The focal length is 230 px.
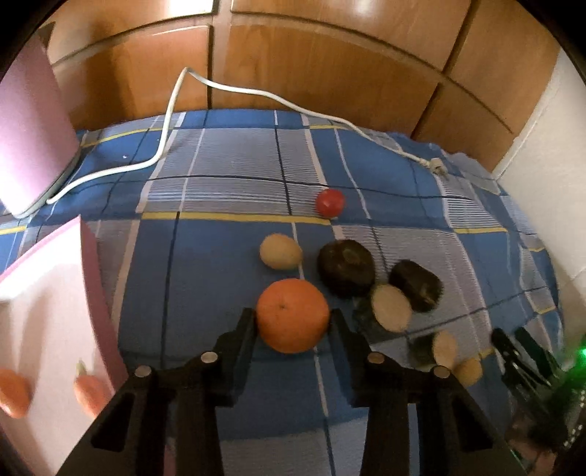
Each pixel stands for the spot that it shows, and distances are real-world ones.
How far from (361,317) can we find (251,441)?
10.7 cm

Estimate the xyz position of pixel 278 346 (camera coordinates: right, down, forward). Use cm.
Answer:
(-0.6, 4.4, 10.3)

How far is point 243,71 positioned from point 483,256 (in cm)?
43.6

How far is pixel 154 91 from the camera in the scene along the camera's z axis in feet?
0.754

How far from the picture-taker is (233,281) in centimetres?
15.0

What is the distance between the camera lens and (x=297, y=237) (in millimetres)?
181

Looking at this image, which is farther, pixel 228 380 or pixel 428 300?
pixel 428 300

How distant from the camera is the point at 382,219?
214 mm

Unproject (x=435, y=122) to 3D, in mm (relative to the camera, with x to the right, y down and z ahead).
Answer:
(302, -277, 337)

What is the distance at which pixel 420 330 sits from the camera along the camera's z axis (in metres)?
0.157

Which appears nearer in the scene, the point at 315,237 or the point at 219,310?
the point at 219,310

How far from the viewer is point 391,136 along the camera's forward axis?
0.348 meters

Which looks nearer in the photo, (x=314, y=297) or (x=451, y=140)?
(x=314, y=297)

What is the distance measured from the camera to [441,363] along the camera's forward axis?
11.9 cm

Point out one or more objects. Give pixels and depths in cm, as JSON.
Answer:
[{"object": "orange", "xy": [292, 315], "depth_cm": 10.0}, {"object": "blue checked bedsheet", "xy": [205, 278], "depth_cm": 14.6}, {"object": "tomato", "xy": [330, 203], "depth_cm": 18.8}, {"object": "potato", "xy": [280, 251], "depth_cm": 14.9}]

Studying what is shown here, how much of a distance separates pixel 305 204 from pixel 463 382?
0.214 metres

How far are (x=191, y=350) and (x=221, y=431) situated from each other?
54mm

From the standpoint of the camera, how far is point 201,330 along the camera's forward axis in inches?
5.00
